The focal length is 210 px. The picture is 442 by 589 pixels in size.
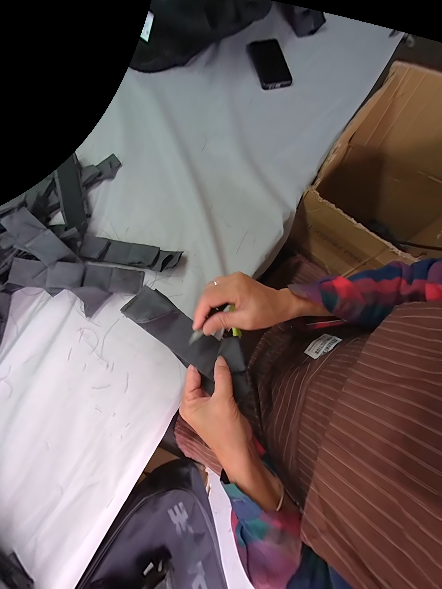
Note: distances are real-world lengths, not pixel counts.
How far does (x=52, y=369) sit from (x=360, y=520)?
437mm

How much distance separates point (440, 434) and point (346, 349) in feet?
0.584

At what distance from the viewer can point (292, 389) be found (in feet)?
1.111

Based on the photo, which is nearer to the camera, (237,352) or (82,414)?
(237,352)

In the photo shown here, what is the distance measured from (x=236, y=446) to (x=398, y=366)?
0.176 meters

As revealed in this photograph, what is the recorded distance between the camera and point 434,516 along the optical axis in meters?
0.119

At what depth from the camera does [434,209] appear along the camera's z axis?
2.814ft

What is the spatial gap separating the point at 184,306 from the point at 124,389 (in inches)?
6.54

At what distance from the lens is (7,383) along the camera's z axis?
1.130ft

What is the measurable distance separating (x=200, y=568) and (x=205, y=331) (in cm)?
77.4

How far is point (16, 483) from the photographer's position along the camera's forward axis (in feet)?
1.016

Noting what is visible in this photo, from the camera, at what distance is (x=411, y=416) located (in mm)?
155

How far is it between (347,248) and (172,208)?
38.1 cm

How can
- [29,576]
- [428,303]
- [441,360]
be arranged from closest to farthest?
[441,360], [428,303], [29,576]

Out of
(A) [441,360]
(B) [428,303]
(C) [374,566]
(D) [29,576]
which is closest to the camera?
(C) [374,566]

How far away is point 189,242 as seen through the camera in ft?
1.325

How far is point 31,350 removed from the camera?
360 millimetres

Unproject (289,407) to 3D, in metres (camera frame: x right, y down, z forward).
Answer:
(0.109, 0.179, 0.331)

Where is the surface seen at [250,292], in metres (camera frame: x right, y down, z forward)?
(0.035, -0.003, 0.244)

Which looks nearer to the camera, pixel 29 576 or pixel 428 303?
pixel 428 303

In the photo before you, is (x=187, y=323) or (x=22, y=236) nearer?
(x=187, y=323)

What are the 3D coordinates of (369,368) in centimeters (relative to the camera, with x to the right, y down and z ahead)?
(15.0, 7.5, 21.0)

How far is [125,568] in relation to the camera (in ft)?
1.849
